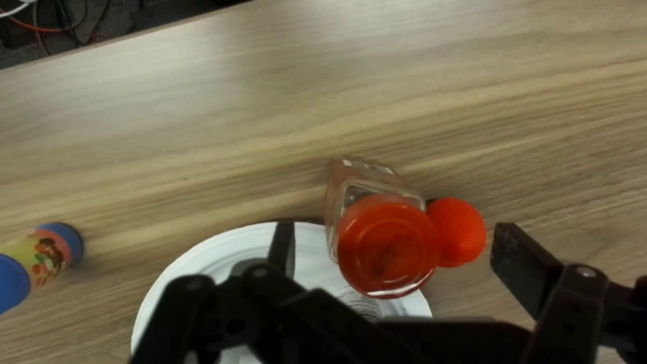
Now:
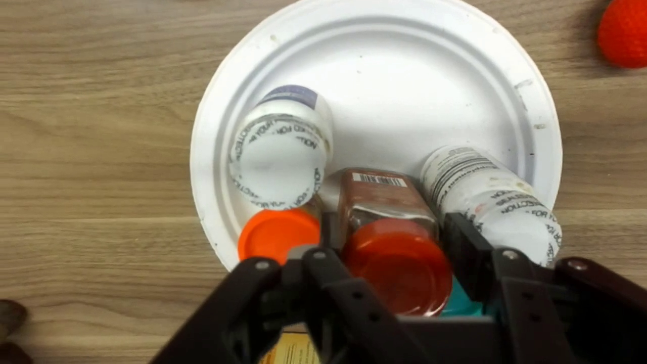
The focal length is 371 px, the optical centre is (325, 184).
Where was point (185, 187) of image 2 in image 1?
out of view
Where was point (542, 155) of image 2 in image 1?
hidden
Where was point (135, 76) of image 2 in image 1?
[76, 336]
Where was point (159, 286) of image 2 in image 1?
out of view
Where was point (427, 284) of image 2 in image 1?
moved
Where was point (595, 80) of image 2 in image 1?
hidden
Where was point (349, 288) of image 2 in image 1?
on the gripper
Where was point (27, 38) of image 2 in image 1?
out of view
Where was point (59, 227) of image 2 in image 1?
out of view
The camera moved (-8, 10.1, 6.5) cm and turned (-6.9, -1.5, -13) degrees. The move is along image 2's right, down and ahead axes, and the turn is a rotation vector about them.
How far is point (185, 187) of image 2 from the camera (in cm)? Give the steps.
Same point in image 1: out of view, so can't triangulate
Depth by eye ≈ 25.0 cm
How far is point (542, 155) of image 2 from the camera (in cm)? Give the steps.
Same point in image 1: hidden, so can't triangulate
Depth by eye ≈ 21.5 cm
